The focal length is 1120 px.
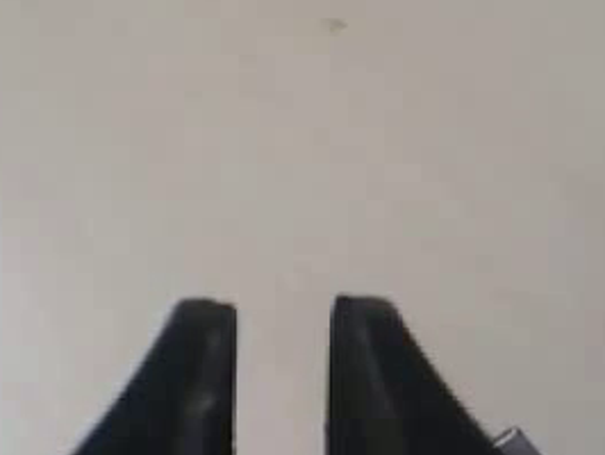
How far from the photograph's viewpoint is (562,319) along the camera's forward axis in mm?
326

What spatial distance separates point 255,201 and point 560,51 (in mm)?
133

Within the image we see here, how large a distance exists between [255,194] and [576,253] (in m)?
0.098

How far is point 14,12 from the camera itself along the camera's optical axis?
1.270ft

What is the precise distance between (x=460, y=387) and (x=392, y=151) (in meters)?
0.086

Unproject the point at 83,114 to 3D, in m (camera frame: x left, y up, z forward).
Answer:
(0.071, 0.036, 0.359)

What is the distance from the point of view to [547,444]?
11.83 inches

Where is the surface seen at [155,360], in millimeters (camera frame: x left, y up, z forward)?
(13, -12, 102)

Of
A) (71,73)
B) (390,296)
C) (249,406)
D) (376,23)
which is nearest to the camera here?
(249,406)

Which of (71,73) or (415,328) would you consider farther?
(71,73)

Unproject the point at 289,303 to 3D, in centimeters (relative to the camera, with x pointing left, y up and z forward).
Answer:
(0.4, -2.1, 32.1)

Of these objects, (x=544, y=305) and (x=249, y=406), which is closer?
(x=249, y=406)

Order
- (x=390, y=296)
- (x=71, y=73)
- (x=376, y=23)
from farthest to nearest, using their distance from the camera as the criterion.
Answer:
(x=376, y=23), (x=71, y=73), (x=390, y=296)

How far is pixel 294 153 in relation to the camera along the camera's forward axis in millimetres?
357

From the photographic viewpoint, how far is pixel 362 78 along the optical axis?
381mm

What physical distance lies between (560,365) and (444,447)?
235 millimetres

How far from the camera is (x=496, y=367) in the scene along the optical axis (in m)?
0.313

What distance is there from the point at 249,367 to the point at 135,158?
3.22 inches

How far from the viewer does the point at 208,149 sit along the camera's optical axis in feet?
1.162

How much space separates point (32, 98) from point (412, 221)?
0.423ft

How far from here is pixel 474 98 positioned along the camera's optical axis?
380 mm

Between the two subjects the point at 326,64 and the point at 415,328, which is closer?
the point at 415,328

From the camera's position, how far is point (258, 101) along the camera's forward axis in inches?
14.56
